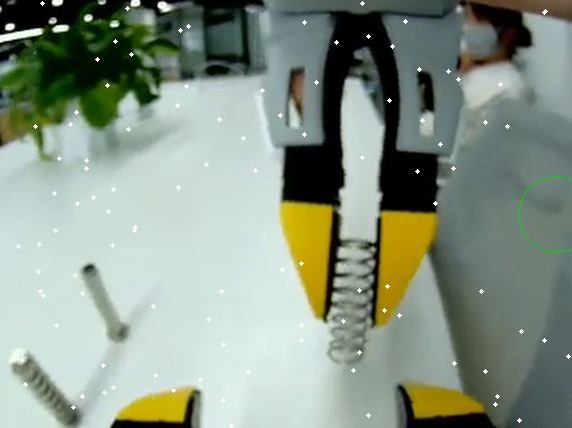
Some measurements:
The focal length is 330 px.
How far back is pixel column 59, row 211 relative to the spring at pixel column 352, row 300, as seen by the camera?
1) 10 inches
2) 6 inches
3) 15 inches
1)

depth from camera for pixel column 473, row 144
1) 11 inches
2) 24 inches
1)

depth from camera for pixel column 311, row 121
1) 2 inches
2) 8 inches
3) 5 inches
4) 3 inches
3)

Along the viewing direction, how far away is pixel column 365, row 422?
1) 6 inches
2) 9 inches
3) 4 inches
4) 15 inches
1)

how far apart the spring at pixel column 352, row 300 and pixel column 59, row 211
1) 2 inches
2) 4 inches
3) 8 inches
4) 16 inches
4)

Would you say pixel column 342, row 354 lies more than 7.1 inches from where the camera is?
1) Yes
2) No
2)

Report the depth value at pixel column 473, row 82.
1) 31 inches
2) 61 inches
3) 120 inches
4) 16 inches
1)

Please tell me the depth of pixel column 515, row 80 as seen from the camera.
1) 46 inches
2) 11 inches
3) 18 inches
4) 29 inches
4)

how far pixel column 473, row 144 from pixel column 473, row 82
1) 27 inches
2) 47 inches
1)

